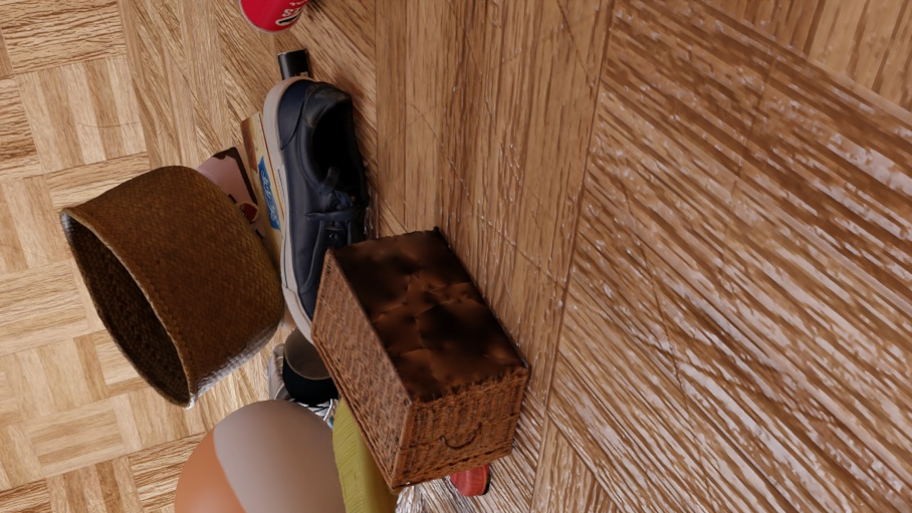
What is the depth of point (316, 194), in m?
0.891
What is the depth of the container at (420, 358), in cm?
77.1
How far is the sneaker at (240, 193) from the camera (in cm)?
137.0
